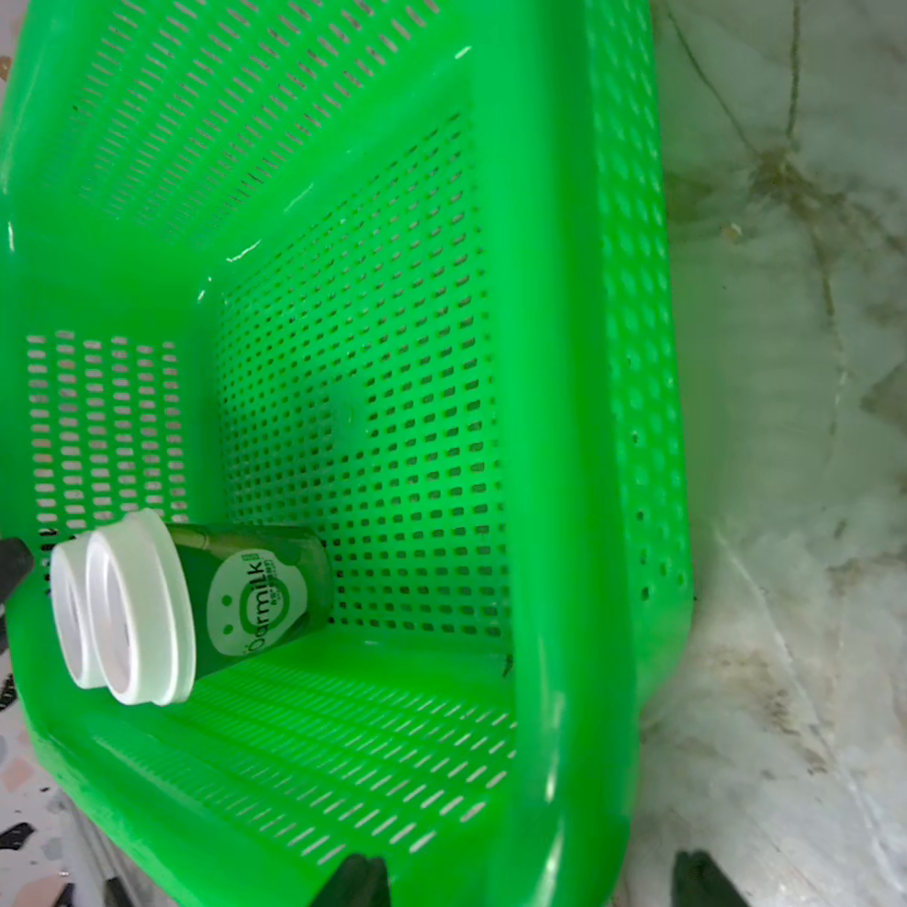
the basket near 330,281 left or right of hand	left
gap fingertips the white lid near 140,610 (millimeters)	183
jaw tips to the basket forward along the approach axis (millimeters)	221
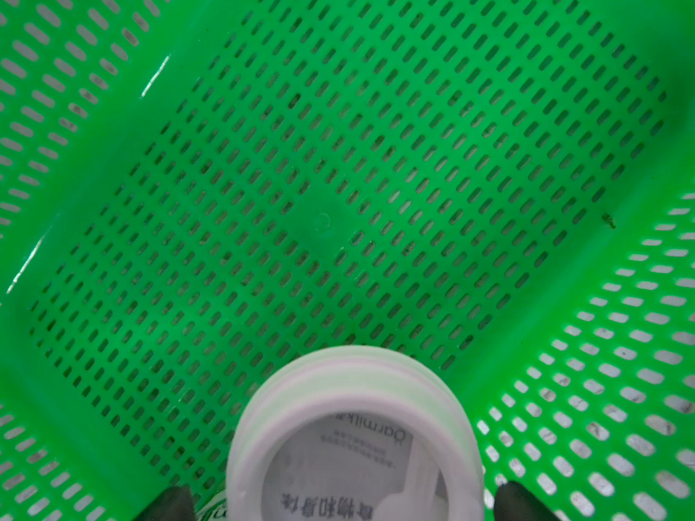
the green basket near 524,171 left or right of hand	right
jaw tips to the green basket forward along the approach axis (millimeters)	99
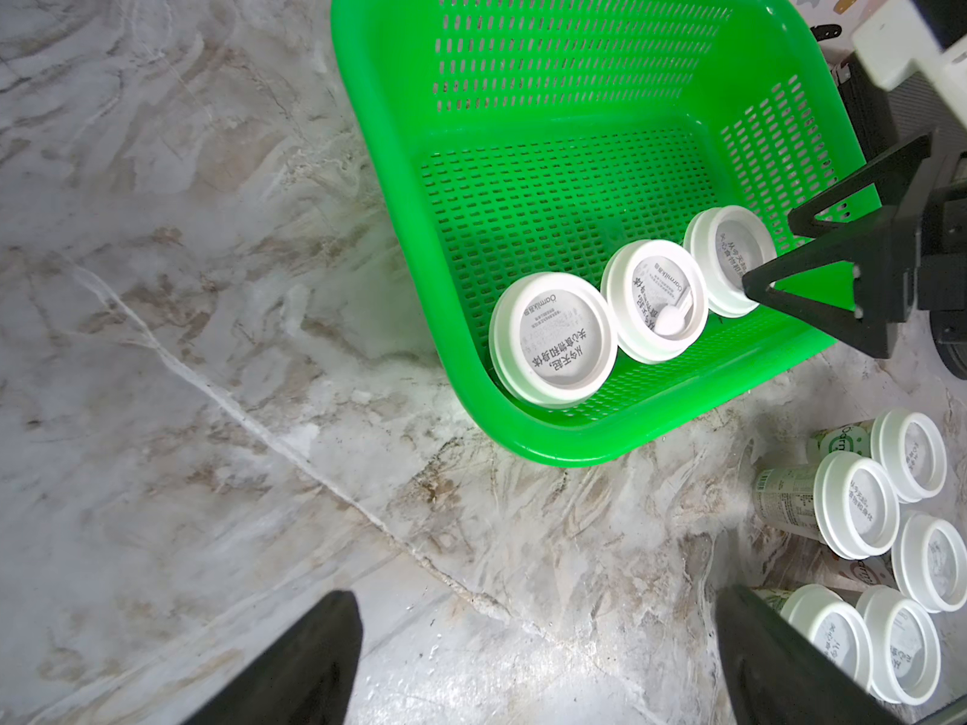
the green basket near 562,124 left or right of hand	right
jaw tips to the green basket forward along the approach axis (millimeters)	322
